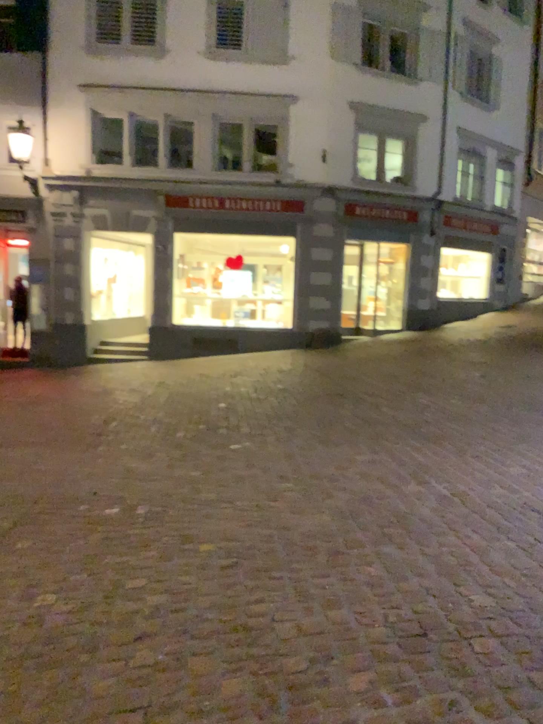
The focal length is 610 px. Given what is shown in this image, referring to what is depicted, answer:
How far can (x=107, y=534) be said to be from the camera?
3330 mm

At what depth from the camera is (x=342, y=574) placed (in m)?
2.63

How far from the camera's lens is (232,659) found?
2.08 metres

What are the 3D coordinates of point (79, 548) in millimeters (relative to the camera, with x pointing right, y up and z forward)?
(-999, -1017, 3164)

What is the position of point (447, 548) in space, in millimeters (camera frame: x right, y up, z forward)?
(815, -899, 2797)

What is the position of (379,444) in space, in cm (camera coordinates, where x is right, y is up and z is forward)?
(85, -70, 471)

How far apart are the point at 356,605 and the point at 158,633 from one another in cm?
76

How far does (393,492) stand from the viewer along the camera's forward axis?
11.9 feet

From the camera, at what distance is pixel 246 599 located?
2473 millimetres

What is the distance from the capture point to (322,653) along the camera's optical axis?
2059 mm

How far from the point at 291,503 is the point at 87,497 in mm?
1389

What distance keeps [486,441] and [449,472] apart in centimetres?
77

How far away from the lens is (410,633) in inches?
83.9

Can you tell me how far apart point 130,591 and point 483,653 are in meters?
1.46

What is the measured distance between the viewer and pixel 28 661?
2178 mm

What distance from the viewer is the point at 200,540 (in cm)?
315
